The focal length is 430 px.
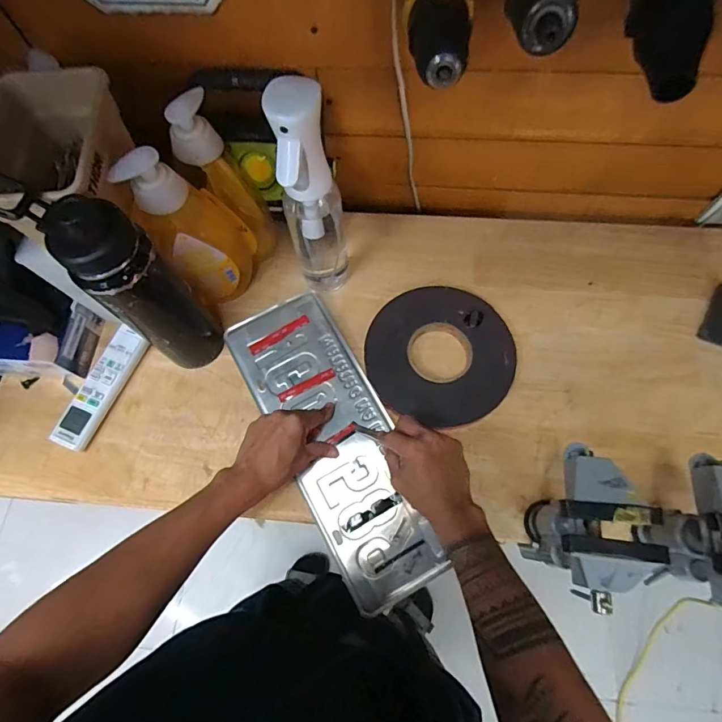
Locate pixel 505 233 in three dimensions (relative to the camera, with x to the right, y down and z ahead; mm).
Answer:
(215, -190, 637)

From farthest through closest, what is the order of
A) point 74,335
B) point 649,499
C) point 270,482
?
point 74,335, point 649,499, point 270,482

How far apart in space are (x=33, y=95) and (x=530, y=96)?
0.55 meters

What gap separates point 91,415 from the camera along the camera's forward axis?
0.54 meters

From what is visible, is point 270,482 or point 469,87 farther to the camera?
point 469,87

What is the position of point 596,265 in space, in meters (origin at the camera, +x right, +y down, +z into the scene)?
(0.338, -0.137, 0.615)

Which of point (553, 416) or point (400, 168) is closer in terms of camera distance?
point (553, 416)

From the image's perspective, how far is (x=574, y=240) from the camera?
631 millimetres

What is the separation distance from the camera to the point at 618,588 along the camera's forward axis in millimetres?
349

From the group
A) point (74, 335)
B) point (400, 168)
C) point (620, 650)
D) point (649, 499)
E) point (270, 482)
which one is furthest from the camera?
point (620, 650)

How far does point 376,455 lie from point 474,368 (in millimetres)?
169

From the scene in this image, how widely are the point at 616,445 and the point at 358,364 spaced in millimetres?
334

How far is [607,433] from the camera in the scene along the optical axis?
531 millimetres

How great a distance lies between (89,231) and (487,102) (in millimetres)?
475

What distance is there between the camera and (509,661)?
33.5 centimetres

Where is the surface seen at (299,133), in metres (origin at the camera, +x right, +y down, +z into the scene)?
(-0.055, -0.204, 0.383)

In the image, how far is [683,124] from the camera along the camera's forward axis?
53.4 centimetres

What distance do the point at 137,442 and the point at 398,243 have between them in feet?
1.47

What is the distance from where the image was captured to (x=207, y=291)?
0.56 m

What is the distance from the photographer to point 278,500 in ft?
1.69

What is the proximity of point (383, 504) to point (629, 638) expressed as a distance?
1.11 m

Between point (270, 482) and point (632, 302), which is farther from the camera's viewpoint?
point (632, 302)

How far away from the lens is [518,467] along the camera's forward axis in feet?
1.70
